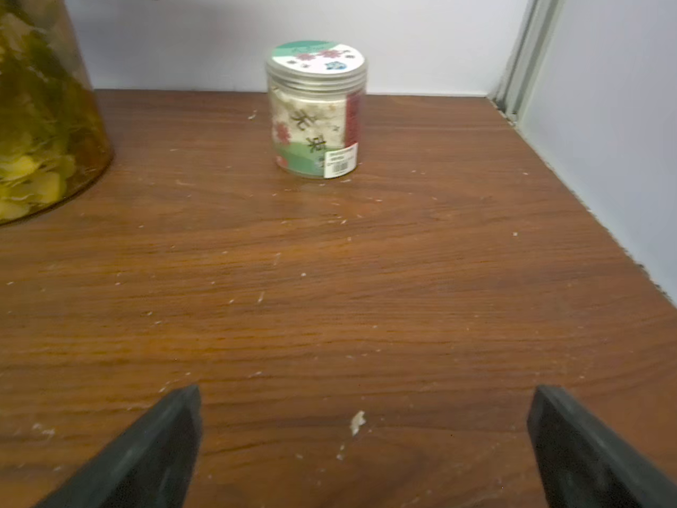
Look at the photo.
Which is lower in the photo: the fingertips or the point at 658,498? The point at 658,498 is lower in the photo.
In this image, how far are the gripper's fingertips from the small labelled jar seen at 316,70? Around 23.4 centimetres, I'd say.
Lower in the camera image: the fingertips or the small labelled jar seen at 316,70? In the camera image, the fingertips appear lower than the small labelled jar seen at 316,70.
